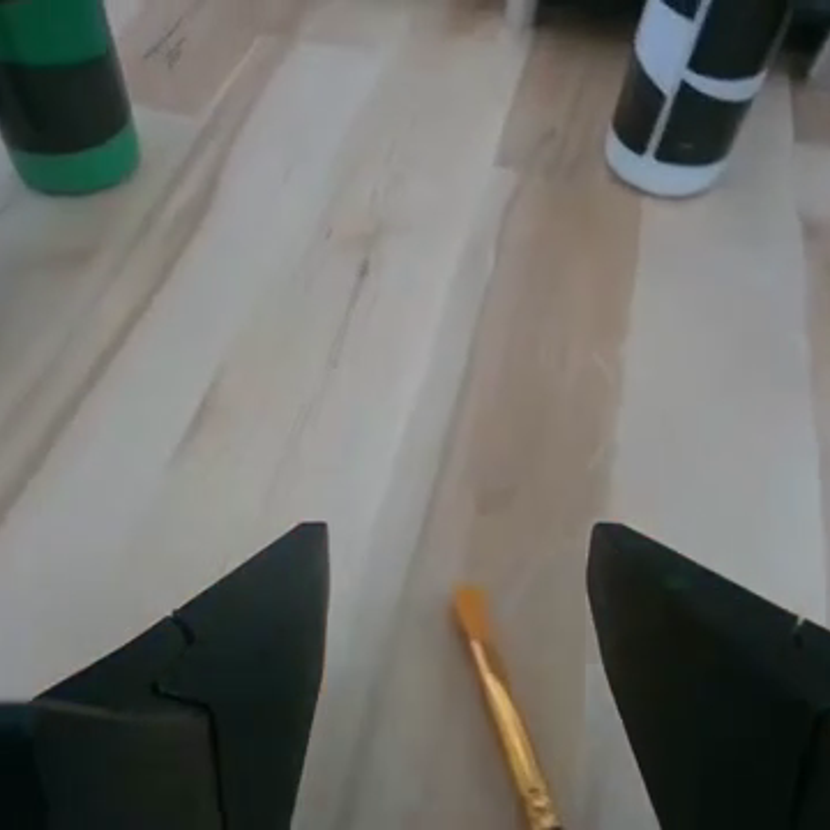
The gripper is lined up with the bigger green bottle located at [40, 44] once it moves 9.3 cm left and 7.8 cm up.
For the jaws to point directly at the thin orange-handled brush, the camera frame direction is down.
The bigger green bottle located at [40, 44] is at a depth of 16.7 cm.
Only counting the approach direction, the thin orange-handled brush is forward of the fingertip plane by 2.1 cm.
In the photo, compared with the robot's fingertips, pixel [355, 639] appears lower.
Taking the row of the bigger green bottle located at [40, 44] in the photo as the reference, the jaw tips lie below it.
